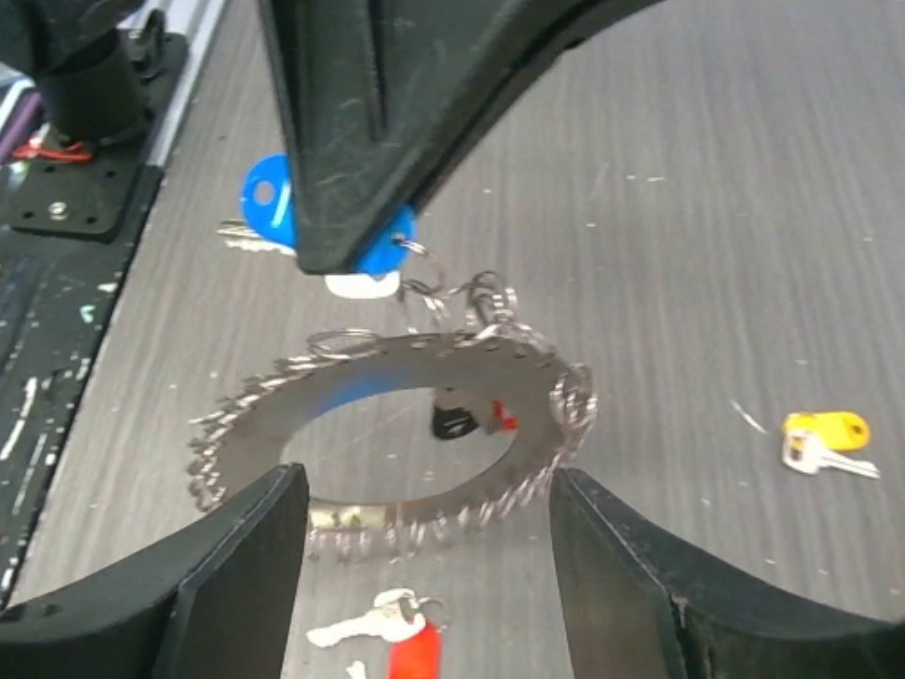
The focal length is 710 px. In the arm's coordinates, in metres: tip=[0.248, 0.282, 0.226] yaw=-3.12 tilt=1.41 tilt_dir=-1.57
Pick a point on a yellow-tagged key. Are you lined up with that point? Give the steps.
Yellow-tagged key: at (826, 435)
Going straight down, the gripper lands at: (392, 666)
Error right in the picture ≈ 0.239 m
Error up in the picture ≈ 0.123 m
Picture right, in the arm's axes = (cos(yaw), sin(yaw)) = (cos(-3.12), sin(-3.12)) = (-1.000, -0.022)
Picture up, in the arm's axes = (-sin(yaw), cos(yaw)) = (0.022, -1.000)
Move = error right × picture right + error up × picture up = 0.239 × (-1.000, -0.022) + 0.123 × (0.022, -1.000) = (-0.236, -0.128) m
Goal = tip + move = (0.248, 0.282) + (-0.236, -0.128) = (0.012, 0.154) m
Length of the move = √((-0.236)² + (-0.128)²) = 0.268 m
Lined up (within 0.02 m)? 0.268 ≥ 0.02, so no
